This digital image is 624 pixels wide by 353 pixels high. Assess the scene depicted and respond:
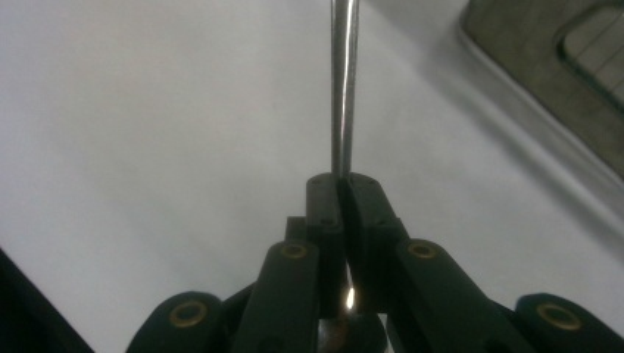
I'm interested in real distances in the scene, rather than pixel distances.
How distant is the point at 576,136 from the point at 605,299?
0.07 metres

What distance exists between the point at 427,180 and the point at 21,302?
216 mm

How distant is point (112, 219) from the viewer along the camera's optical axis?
0.16m

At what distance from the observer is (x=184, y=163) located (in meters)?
0.16

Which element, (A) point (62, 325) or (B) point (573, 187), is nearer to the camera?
(B) point (573, 187)

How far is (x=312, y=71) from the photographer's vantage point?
153mm

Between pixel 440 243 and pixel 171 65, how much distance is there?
0.513ft

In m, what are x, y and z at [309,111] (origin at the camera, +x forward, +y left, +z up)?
(0.153, 0.001, 0.031)

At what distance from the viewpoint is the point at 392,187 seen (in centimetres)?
14.8

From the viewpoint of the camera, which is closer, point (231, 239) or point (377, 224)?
point (377, 224)

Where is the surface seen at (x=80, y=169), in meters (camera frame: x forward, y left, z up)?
(0.164, 0.120, 0.003)

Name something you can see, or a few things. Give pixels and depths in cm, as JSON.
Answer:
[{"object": "spoon", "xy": [343, 88], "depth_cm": 8.6}]

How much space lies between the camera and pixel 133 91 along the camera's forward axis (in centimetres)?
16.2

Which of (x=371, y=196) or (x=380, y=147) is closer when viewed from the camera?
(x=371, y=196)

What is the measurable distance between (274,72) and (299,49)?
1.6 centimetres

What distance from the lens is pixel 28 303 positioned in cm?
16.6

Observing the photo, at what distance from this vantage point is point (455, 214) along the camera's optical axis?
0.14 metres

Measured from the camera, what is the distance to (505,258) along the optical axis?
142mm
